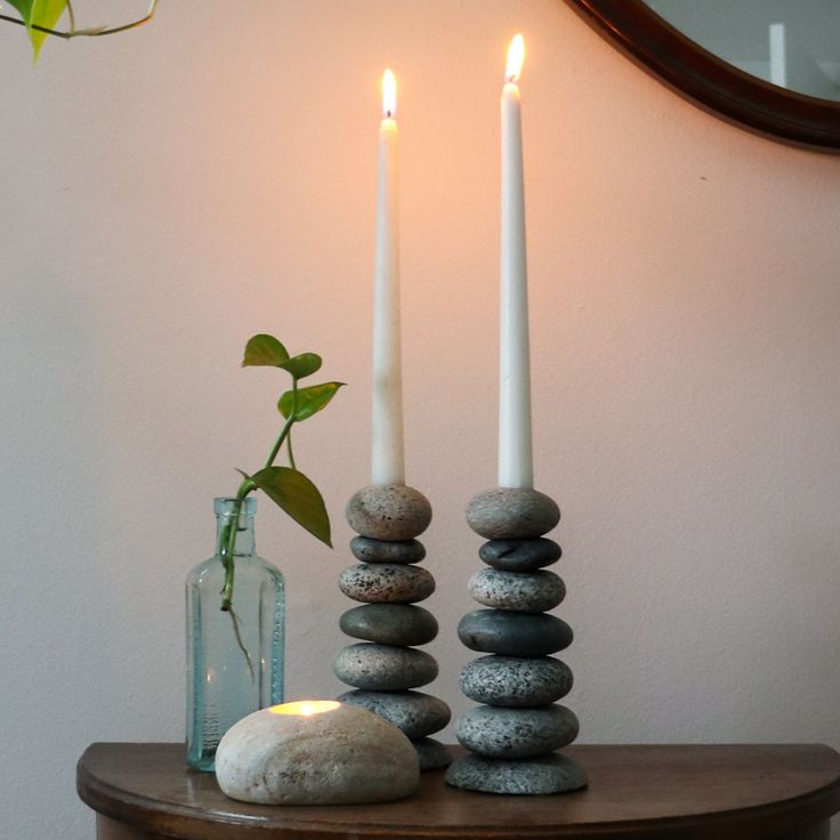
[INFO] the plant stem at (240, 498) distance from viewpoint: 1.187 m
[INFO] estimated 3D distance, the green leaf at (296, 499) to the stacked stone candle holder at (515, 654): 0.185 m
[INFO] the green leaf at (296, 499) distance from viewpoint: 1.177 m
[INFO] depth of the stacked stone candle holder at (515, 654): 1.102 m
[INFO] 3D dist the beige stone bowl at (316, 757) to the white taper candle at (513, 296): 0.320 m
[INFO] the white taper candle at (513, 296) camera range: 1.147 m
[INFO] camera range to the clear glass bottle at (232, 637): 1.189 m
